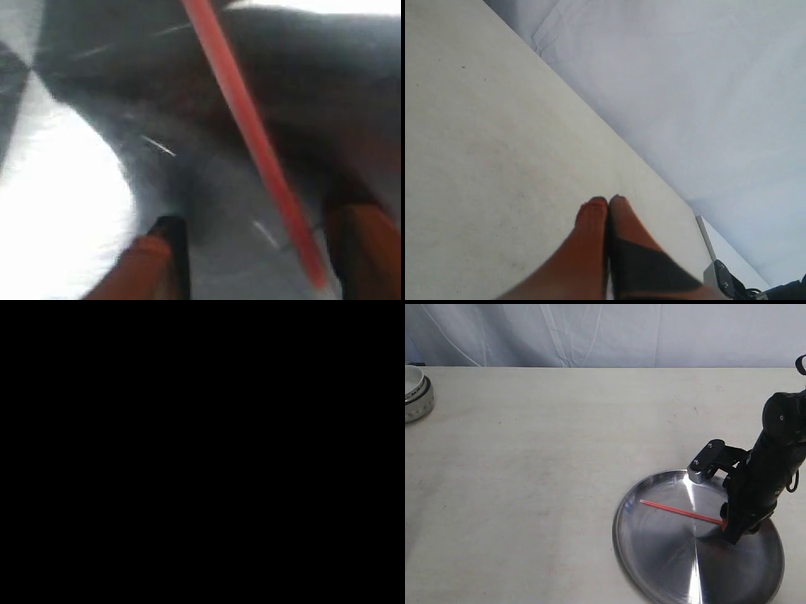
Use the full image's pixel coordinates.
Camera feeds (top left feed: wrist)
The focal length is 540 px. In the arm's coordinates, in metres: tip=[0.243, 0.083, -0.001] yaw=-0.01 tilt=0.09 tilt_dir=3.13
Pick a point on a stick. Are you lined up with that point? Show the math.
Stick: at (224, 78)
Where the gripper would land: (268, 256)
Offset right in the image ≈ -0.009 m
Offset up in the image ≈ 0.041 m
Image right, in the arm's axes = (cos(yaw), sin(yaw)) = (cos(-0.01), sin(-0.01)) = (1.000, -0.010)
Image up, in the arm's axes = (-sin(yaw), cos(yaw)) = (0.010, 1.000)
Move = offset right × image right + offset up × image up = -0.009 × (1.000, -0.010) + 0.041 × (0.010, 1.000) = (-0.009, 0.041) m
Goal = tip + move = (0.243, 0.083) + (-0.009, 0.041) = (0.234, 0.124) m
Length of the move = √((-0.009)² + 0.041²) = 0.042 m
Lined up (within 0.02 m)? 0.042 ≥ 0.02, so no
